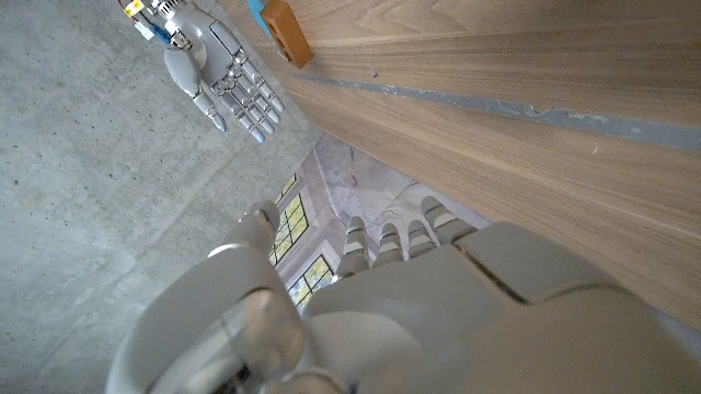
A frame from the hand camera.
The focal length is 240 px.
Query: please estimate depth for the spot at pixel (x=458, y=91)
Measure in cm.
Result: 28.1
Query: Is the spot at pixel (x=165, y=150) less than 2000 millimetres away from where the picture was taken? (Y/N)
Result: Y.
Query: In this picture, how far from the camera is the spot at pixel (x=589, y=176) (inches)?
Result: 9.4
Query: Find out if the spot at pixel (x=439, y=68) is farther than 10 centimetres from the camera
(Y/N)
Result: Y.
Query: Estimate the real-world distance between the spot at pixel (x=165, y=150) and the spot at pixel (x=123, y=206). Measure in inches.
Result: 8.5
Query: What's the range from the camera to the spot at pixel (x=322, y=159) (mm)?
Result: 876
